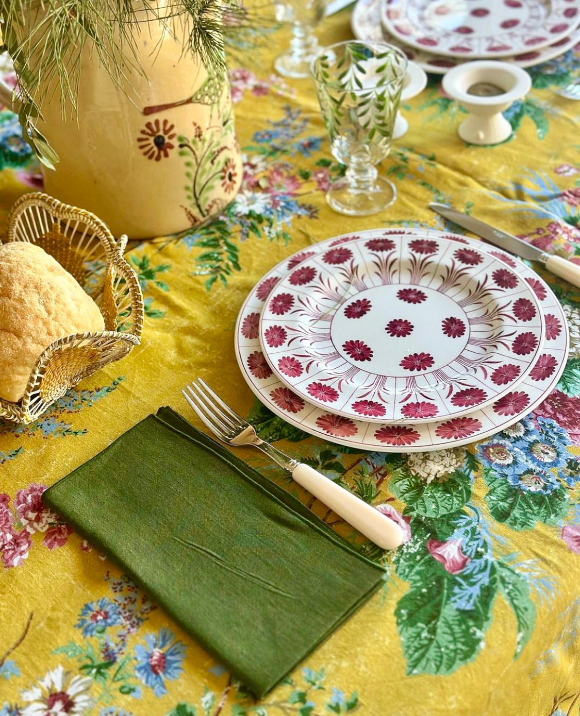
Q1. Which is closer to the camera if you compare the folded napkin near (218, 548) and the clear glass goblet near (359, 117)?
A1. Going with the folded napkin.

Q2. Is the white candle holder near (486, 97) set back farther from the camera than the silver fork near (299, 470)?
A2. yes

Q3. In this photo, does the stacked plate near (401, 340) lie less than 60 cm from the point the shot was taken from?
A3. no

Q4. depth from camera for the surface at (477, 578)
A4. Looks like 76.3 cm.

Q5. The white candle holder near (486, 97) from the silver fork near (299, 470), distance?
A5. My estimate is 46.8 cm.

